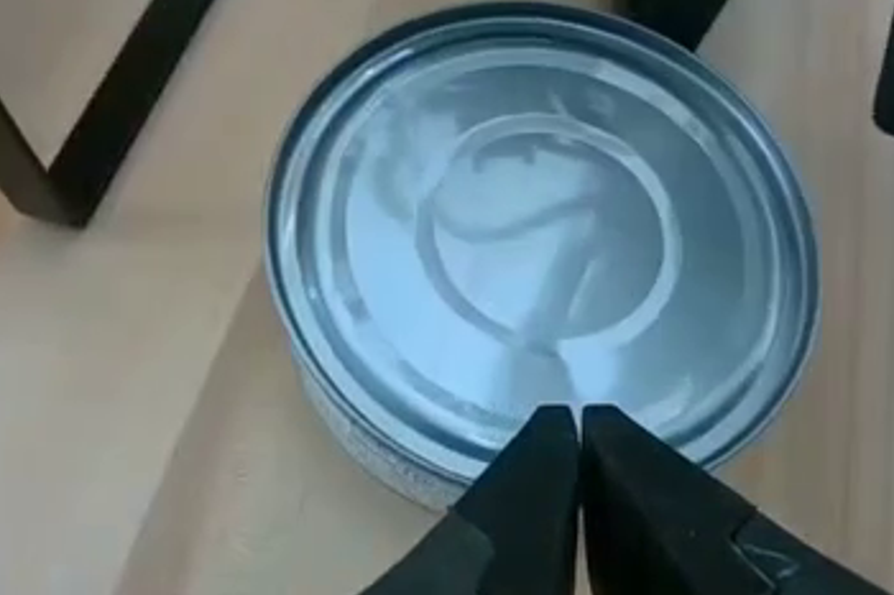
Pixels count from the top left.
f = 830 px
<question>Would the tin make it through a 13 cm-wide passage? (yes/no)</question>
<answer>yes</answer>
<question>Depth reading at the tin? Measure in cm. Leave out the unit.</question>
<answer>11.2</answer>
